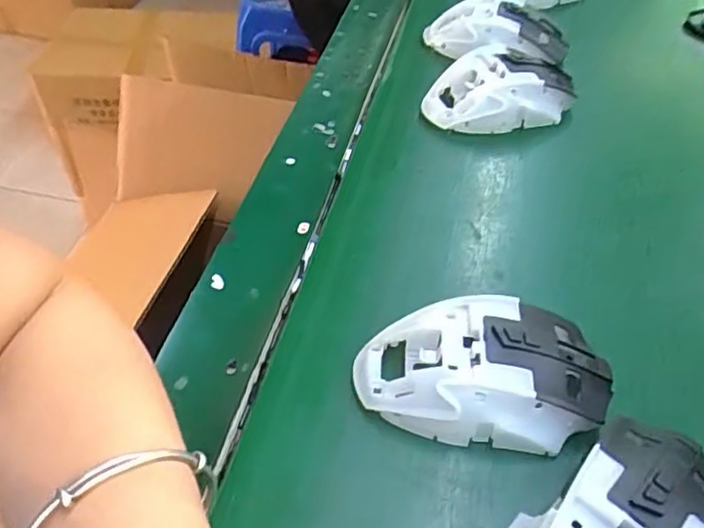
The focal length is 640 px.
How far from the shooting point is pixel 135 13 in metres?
1.599

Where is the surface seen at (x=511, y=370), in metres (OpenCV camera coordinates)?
(0.070, 0.046, 0.277)

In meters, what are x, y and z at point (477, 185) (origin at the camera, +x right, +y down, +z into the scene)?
(0.080, -0.050, 0.407)

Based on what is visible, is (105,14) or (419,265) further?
(105,14)

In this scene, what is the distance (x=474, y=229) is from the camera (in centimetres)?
38.3

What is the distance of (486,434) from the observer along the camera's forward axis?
280 millimetres

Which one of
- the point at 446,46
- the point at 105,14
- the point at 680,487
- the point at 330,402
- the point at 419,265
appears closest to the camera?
the point at 680,487

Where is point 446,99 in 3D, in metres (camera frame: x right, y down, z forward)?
(0.069, -0.119, 0.463)

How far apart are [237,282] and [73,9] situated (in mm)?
1675

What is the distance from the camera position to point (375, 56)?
51.3 cm

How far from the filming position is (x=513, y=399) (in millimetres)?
274

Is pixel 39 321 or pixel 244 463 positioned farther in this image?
pixel 244 463

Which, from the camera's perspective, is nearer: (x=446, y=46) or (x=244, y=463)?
(x=244, y=463)

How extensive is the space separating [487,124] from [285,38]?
88.0cm

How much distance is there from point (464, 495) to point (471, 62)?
30.7cm

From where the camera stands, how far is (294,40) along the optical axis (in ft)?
4.023

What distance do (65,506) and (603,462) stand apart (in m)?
0.194

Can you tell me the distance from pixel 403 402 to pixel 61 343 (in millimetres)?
145

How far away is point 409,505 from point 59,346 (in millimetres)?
158

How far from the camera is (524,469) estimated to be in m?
0.280

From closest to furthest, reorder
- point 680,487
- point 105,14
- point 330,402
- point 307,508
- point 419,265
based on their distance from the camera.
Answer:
point 680,487 < point 307,508 < point 330,402 < point 419,265 < point 105,14

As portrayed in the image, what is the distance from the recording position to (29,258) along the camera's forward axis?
0.272 m

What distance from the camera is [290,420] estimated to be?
0.301 metres
